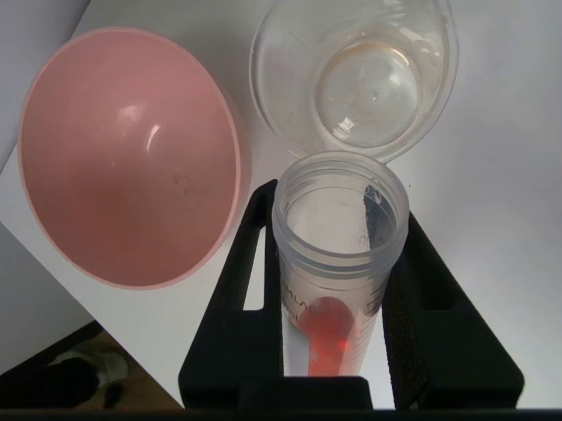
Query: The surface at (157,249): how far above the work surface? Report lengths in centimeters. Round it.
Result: 4 cm.
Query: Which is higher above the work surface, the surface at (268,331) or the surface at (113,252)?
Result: The surface at (268,331).
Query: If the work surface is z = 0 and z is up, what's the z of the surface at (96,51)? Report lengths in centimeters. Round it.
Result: 7 cm.
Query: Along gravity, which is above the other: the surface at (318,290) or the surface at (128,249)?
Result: The surface at (318,290).
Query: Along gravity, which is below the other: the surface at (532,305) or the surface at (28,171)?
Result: The surface at (532,305).
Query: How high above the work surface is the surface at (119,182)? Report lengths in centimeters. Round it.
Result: 2 cm.
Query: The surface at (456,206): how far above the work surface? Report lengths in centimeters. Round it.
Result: 0 cm.
